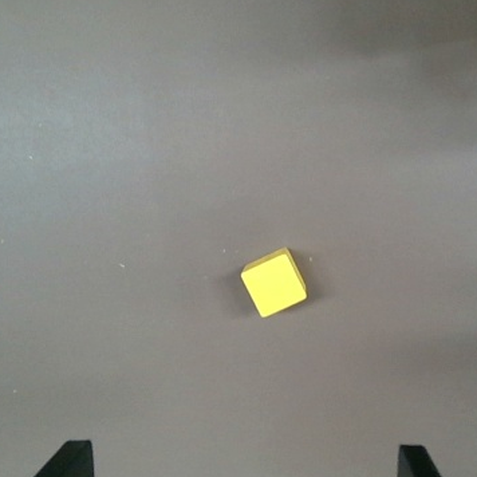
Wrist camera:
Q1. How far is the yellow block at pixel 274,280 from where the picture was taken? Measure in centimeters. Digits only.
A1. 50.1

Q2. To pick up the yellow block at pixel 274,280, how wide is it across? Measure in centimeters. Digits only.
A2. 5.2

